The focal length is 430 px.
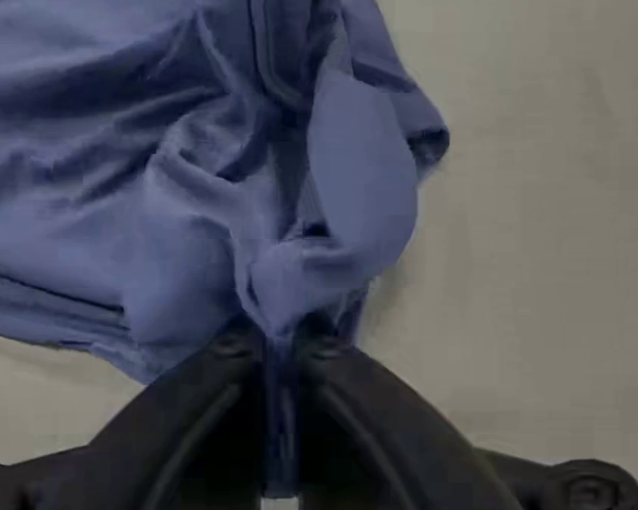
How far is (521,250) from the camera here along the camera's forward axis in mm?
143

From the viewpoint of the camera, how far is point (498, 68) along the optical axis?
0.535 ft

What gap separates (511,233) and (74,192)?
162 mm

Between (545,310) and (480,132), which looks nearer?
(545,310)

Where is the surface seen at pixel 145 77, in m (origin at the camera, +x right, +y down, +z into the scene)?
(-0.072, -0.071, 0.157)

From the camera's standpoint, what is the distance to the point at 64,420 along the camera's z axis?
5.86 inches

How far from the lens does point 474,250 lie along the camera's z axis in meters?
0.146

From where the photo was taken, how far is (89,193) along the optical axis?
147mm

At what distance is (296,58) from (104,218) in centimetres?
9.1

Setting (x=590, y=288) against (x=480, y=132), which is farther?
(x=480, y=132)

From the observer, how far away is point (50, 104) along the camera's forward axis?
15.9cm

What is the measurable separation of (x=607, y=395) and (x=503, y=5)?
0.566ft

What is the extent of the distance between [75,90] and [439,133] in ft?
0.504

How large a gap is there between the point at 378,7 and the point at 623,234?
0.457 feet

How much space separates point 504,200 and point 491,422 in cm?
7.6

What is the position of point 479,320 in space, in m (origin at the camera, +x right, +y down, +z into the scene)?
(0.053, 0.023, 0.139)

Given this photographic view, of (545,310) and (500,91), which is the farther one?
(500,91)

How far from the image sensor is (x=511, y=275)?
141mm

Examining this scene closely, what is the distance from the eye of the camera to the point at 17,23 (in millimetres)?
208

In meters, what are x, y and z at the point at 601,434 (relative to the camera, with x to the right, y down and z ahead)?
(0.094, 0.066, 0.122)

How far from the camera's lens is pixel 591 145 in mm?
148
